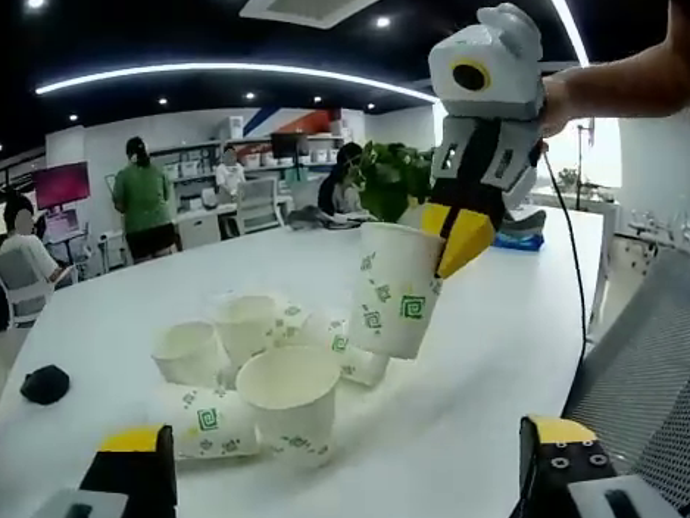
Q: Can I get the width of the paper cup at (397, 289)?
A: approximately 5.6 centimeters
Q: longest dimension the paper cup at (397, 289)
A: approximately 8.5 centimeters
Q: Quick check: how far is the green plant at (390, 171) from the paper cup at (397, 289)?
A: approximately 70.4 centimeters
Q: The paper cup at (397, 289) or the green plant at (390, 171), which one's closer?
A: the paper cup
